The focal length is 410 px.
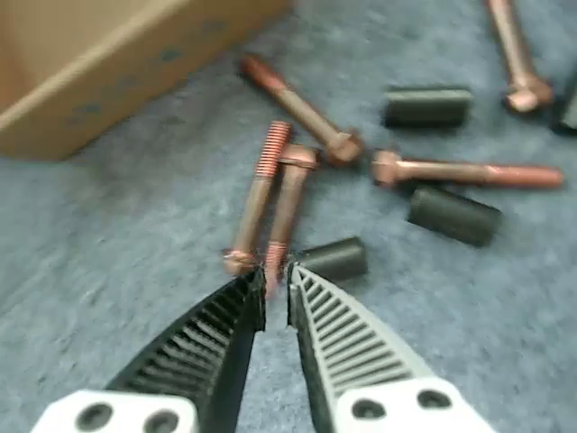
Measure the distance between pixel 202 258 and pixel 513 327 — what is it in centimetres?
14.6

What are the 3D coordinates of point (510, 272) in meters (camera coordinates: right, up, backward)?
(0.094, -0.023, -0.173)

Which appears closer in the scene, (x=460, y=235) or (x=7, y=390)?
(x=460, y=235)

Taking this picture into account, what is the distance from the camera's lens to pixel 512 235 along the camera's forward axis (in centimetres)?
17.2

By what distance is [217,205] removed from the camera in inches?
8.06

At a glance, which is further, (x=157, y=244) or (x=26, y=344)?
(x=26, y=344)

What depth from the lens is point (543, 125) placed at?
0.168m

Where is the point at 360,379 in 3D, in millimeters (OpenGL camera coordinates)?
(15, -33, -84)

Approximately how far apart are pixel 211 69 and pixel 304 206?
8.3 cm

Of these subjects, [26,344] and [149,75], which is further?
[26,344]

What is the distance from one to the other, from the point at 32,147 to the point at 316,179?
13.6cm

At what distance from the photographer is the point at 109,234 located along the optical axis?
221 mm

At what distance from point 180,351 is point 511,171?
144mm

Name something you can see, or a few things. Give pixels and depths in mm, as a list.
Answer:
- bolt [285,208]: 186 mm

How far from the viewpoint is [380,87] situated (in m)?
0.184

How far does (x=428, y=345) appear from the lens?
0.598 ft

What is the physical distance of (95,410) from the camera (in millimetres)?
74

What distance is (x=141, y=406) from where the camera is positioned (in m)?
0.073
